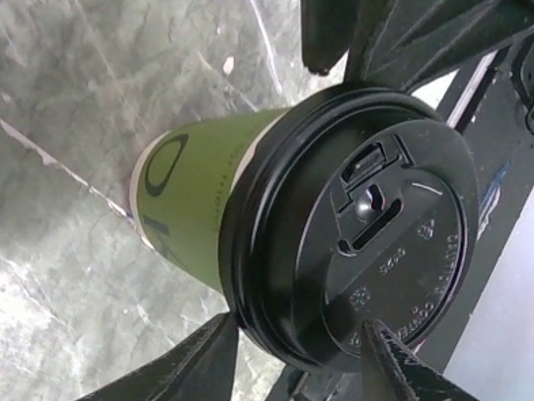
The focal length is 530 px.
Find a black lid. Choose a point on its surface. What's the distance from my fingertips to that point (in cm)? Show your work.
Where the fingertips would meet: pixel (297, 329), depth ≈ 14.9 cm
Black lid: pixel (349, 227), depth ≈ 14.0 cm
Ahead = object depth - fingertip depth = 14.0 - 14.9 = -0.9 cm
Right of the fingertips ≈ 1.4 cm
Down from the fingertips ≈ -2.8 cm
Distance = √(ahead² + right² + down²) = √((-0.9)² + 1.4² + (-2.8)²) = 3.3 cm
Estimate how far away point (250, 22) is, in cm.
25.1
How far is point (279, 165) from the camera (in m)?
0.135
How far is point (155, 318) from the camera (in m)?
0.249
